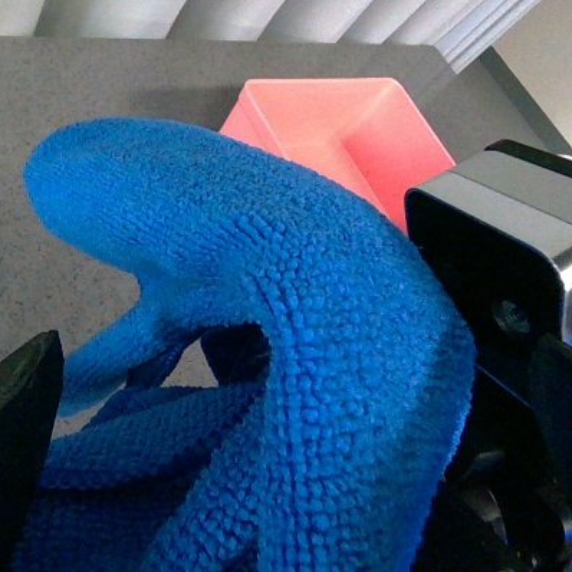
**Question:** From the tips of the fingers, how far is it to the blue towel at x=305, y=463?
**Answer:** Looks like 3.2 centimeters.

